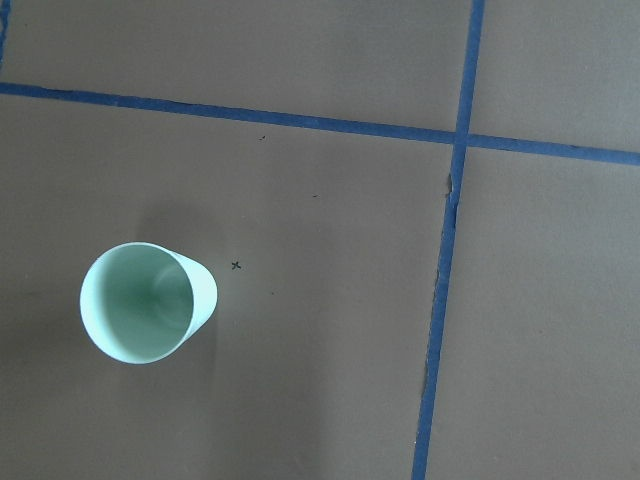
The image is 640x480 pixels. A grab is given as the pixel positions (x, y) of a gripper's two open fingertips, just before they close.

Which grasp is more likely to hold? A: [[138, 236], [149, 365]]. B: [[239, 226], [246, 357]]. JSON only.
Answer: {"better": "A", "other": "misses"}

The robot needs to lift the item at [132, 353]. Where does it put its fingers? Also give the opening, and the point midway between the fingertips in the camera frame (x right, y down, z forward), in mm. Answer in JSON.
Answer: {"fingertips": [[144, 235], [166, 364]], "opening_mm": 90, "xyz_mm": [-115, 42, 319]}

